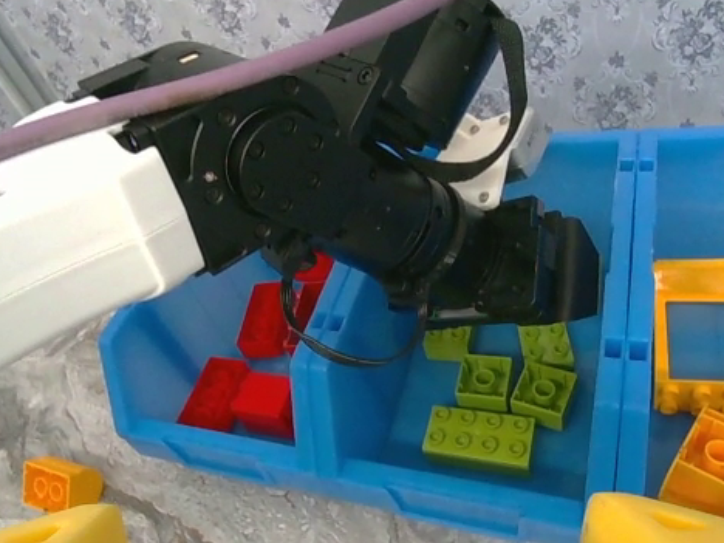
The camera sees pixel column 342, row 62 at a depth of 23.9 cm.
The orange brick near column 61, row 481 has a depth from the camera of 40.9 cm.
The image puts the blue tray near column 461, row 492 at a depth of 30.4 cm.
Measured in 3D, the distance from the orange brick near column 61, row 481 to the blue tray near column 461, row 492 is 28.5 cm.
